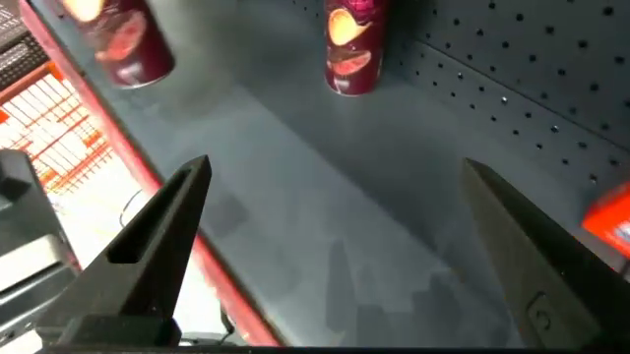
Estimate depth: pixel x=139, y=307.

Around 3in

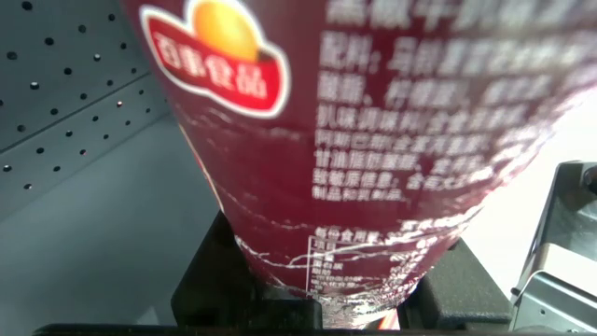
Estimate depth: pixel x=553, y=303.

Around 16in

